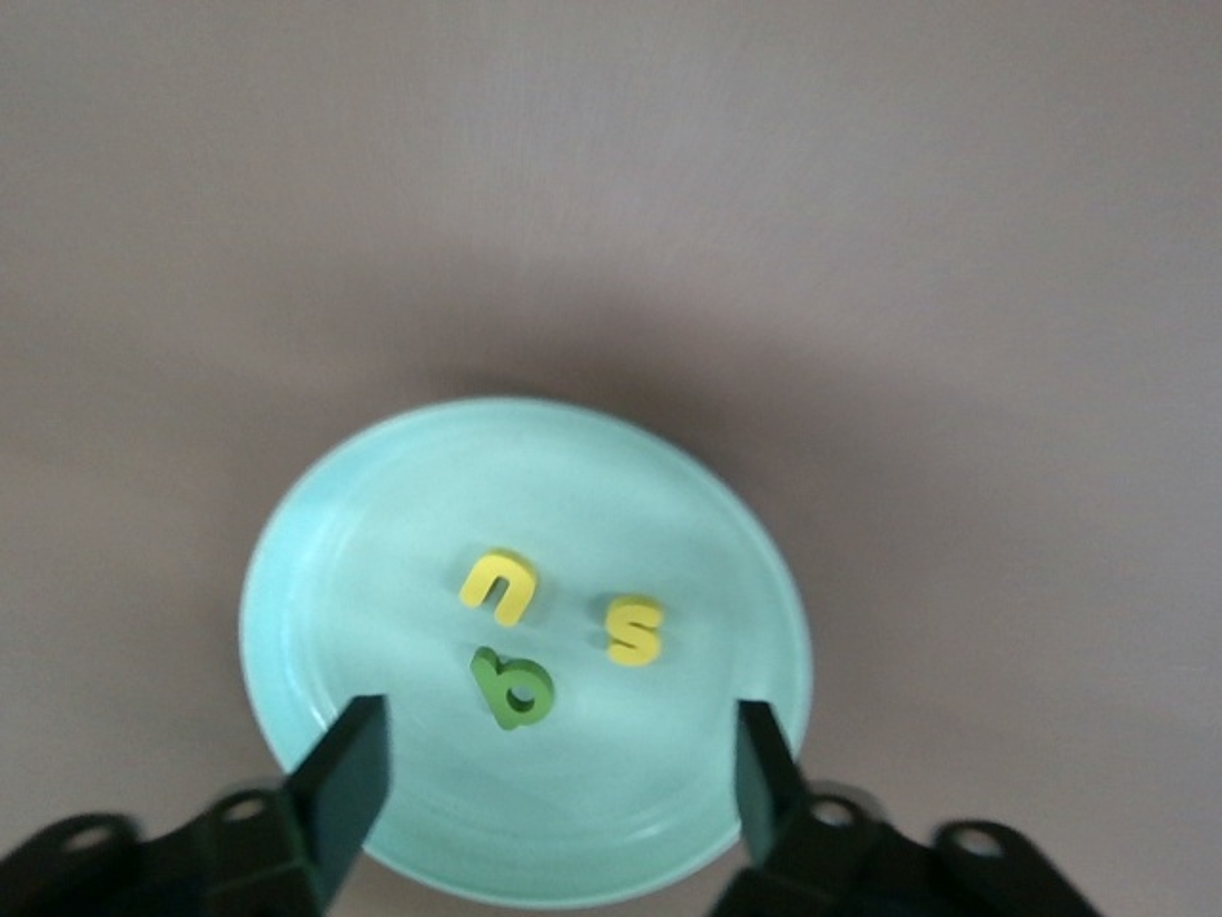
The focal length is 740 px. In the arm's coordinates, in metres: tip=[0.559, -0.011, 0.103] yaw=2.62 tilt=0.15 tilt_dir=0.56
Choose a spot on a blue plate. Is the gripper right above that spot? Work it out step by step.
Blue plate: at (562, 600)
Where the gripper would land: (602, 560)
Gap right in the picture ≈ -0.015 m
Gap up in the picture ≈ -0.017 m
Picture right, in the arm's axes = (cos(yaw), sin(yaw)) = (cos(2.62), sin(2.62)) = (-0.867, 0.498)
Picture up, in the arm's axes = (-sin(yaw), cos(yaw)) = (-0.498, -0.867)
Move = gap right × picture right + gap up × picture up = -0.015 × (-0.867, 0.498) + (-0.017) × (-0.498, -0.867) = (0.021, 0.007) m
Target = tip + move = (0.559, -0.011) + (0.021, 0.007) = (0.580, -0.004) m
Distance to move = √(0.021² + 0.007²) = 0.022 m
Lined up (within 0.02 m)? 0.022 ≥ 0.02, so no
